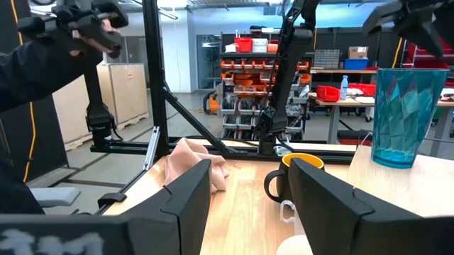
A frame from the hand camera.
1. Someone named the side of the teal tumbler that the black mug is on and got it right. Which side did they name, right or left?
left
2. Pulling a string tight with the teal tumbler as the anchor and the black mug as the far end, which way does it stretch in the image, left or right?
left
3. Suppose the picture is drawn on a screen starting at its bottom row. Which shows up first, the teal tumbler or the black mug?
the black mug
